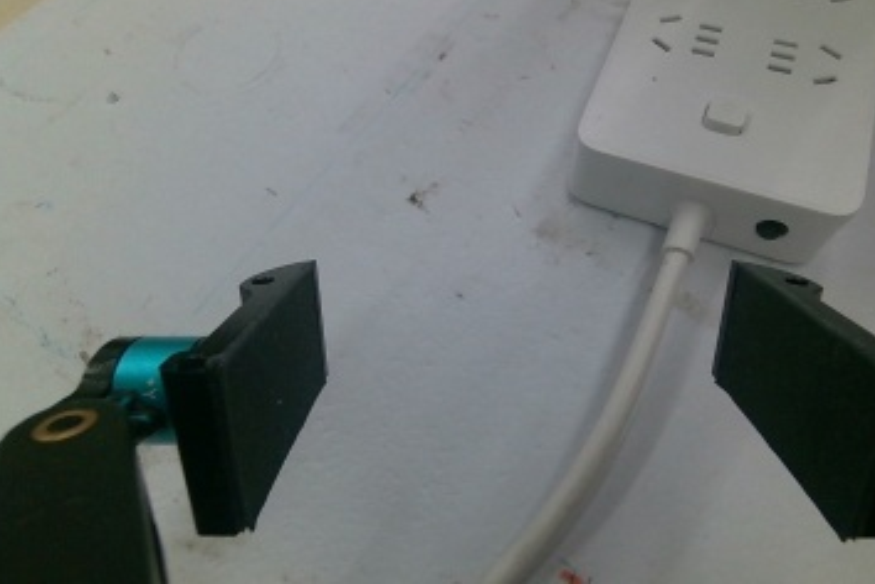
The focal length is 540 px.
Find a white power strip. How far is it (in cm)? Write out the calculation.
Location: (727, 120)
Edge pixels: (594, 92), (871, 130)
Apparent size = sqrt((871 - 594)^2 + (130 - 92)^2) = 280 px
True size ≈ 8.7 cm
Depth = focal length * true size / apparent size = 540 * 8.7 / 280 = 16.8 cm
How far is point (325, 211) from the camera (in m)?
0.200
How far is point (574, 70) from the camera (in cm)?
23.1
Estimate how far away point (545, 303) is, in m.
0.176
